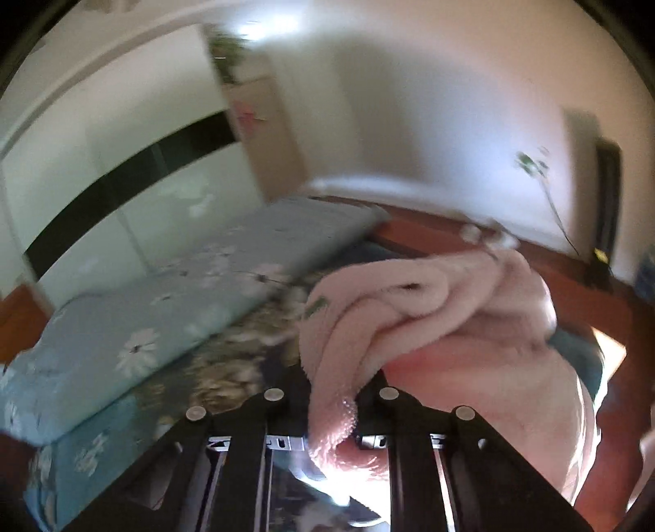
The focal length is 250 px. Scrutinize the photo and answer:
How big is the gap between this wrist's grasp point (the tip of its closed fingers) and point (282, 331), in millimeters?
421

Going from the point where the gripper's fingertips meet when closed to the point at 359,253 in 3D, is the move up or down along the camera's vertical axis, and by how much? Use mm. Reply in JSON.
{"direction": "up", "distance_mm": 112}

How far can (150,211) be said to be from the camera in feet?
4.596

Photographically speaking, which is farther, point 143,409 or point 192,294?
point 192,294

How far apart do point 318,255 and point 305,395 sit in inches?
23.77

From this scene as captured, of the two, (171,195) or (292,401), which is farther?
(171,195)

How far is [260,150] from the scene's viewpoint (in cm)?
276.2

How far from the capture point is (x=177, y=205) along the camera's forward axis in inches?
58.64

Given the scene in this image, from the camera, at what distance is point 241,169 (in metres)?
1.635

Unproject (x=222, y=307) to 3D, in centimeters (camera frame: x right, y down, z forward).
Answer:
(-26.0, 6.6, 59.8)

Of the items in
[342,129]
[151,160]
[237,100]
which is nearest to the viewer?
[151,160]

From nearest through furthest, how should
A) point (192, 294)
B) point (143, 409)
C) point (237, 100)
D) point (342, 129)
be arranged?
point (143, 409), point (192, 294), point (342, 129), point (237, 100)

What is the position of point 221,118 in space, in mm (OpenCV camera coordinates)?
(-743, -1164, 1407)

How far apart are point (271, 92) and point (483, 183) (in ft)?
9.127

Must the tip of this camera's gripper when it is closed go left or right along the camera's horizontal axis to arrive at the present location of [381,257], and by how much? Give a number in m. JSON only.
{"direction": "right", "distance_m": 0.143}

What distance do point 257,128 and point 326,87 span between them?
45.90 inches

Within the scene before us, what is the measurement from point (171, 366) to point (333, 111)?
7.897 ft

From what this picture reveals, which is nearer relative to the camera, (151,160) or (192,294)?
(192,294)

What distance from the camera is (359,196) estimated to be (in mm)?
2468

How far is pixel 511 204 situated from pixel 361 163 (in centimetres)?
143.5

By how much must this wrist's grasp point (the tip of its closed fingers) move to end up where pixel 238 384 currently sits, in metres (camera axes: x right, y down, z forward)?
(-0.168, 0.163, 0.309)

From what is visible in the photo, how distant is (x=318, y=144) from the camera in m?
2.557

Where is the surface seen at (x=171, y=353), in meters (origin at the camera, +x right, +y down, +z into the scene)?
(-0.399, 0.188, 0.546)

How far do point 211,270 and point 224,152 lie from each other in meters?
1.150

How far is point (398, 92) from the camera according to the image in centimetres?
130.2

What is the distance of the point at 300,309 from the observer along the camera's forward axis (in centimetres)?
57.6

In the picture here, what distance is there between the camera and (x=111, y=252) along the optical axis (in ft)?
4.323
